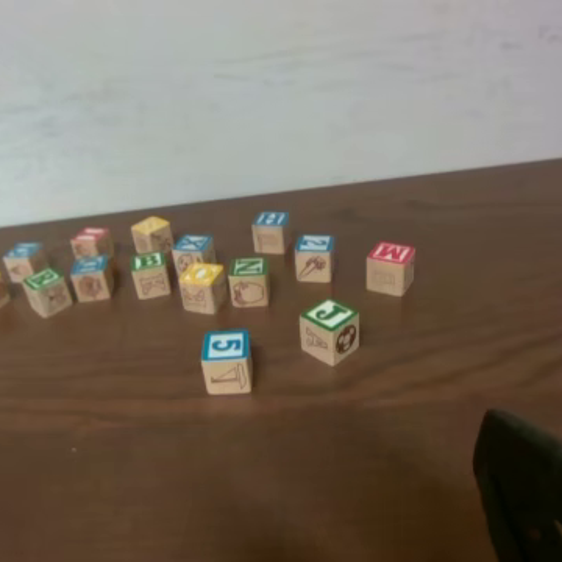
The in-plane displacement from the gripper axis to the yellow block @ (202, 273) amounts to 0.01 m left and 0.10 m down.
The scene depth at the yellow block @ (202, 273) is 0.41 m.
